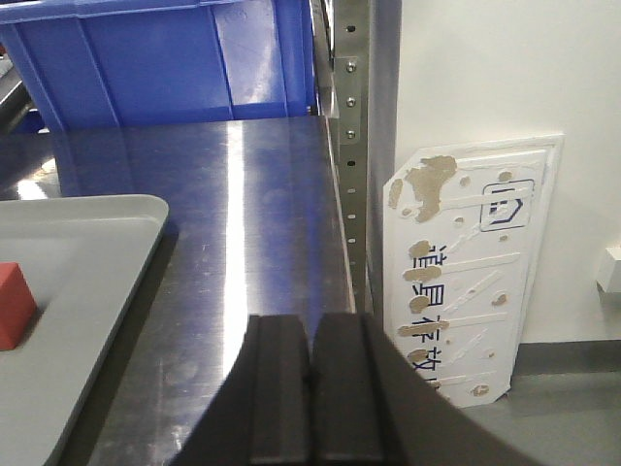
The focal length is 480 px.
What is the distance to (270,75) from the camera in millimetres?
561

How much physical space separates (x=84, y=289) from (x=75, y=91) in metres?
0.333

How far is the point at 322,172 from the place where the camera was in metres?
0.436

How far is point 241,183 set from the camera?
43.0 centimetres

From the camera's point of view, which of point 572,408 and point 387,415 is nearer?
point 387,415

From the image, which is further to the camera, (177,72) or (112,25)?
(177,72)

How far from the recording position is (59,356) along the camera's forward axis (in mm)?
269

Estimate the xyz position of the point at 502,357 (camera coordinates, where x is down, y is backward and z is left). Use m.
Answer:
(0.307, -1.048, -0.415)

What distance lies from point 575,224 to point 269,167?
0.716 metres

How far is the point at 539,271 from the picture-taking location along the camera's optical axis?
973mm

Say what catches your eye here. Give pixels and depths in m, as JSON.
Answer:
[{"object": "white sign", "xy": [475, 263], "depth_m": 0.920}]

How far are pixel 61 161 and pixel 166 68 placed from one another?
15.2cm

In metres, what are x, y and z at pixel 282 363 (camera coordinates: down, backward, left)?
(0.028, -0.091, 0.005)

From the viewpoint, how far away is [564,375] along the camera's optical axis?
3.783 feet

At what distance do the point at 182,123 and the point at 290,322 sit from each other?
1.639 ft

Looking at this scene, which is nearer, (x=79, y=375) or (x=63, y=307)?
(x=79, y=375)

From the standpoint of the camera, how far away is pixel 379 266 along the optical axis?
0.920 m

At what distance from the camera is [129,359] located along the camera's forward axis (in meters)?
0.267
